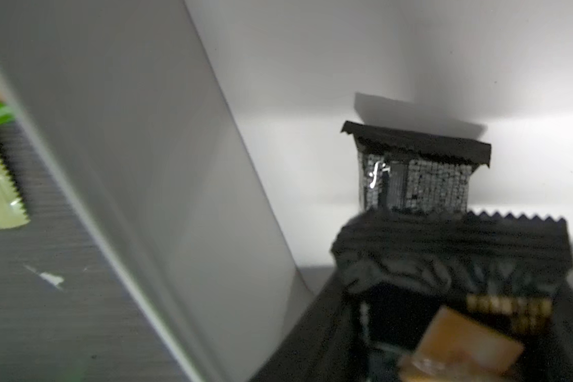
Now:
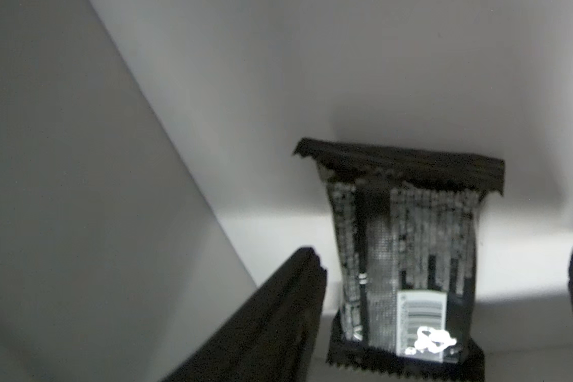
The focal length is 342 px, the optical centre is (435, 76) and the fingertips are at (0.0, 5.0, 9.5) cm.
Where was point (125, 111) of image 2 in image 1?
[207, 98]
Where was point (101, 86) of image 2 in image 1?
[194, 79]
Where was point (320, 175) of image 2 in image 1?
[357, 148]
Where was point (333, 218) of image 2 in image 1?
[364, 181]
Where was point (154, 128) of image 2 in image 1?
[223, 112]
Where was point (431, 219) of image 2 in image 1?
[437, 184]
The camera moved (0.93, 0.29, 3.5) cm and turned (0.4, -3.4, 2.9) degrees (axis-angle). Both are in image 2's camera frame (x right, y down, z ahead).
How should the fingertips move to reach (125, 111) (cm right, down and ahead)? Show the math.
Same point in image 1: (207, 98)
Lens distortion: small
With the camera's turn undone = (207, 98) rotated by (-0.4, 3.4, -2.9) degrees = (236, 110)
Disparity in x = 236 - 125 = 111 px
Pixels from centre = 236 - 435 = -199 px
Depth = (focal length × move right - pixels from centre × move ahead) / disparity = (342 × 0.93 - (-199) × 3.5) / 111 = (318.06 - (-696.5)) / 111 = 1014.56 / 111 = 9.1 cm
Right of the camera = (x - centre x) × depth / focal length = (125 - 435) × 9.1 / 342 = -8.2 cm
Down from the camera = (y - centre y) × depth / focal length = (111 - 76) × 9.1 / 342 = 0.9 cm
From the fingertips = (right, down, depth) - fingertips = (-8.2, 0.9, 9.1) - (0.0, 5.0, 9.5) = (-8.2, -4.1, -0.4) cm
Between the fingers? no
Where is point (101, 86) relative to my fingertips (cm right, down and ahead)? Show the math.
Same point in image 1: (194, 79)
Lens distortion: small
With the camera's turn undone = (194, 79) rotated by (-0.4, 3.4, -2.9) degrees = (224, 92)
Disparity in x = 224 - 101 = 123 px
Pixels from centre = 224 - 435 = -211 px
Depth = (focal length × move right - pixels from centre × move ahead) / disparity = (342 × 0.93 - (-211) × 3.5) / 123 = (318.06 - (-738.5)) / 123 = 1056.56 / 123 = 8.6 cm
Right of the camera = (x - centre x) × depth / focal length = (101 - 435) × 8.6 / 342 = -8.4 cm
Down from the camera = (y - centre y) × depth / focal length = (86 - 76) × 8.6 / 342 = 0.3 cm
From the fingertips = (right, down, depth) - fingertips = (-8.4, 0.3, 8.6) - (0.0, 5.0, 9.5) = (-8.4, -4.7, -0.9) cm
Between the fingers? no
